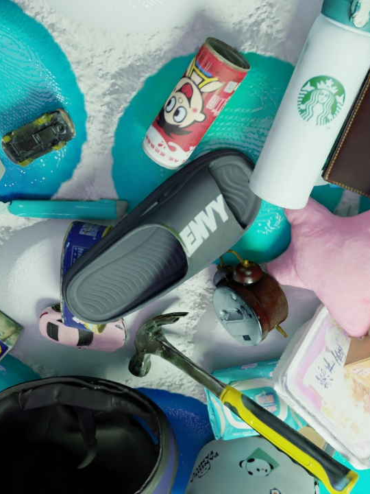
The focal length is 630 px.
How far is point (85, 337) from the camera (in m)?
0.833
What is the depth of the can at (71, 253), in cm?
78.0
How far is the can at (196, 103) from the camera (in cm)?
65.4
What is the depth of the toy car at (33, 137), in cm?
71.5
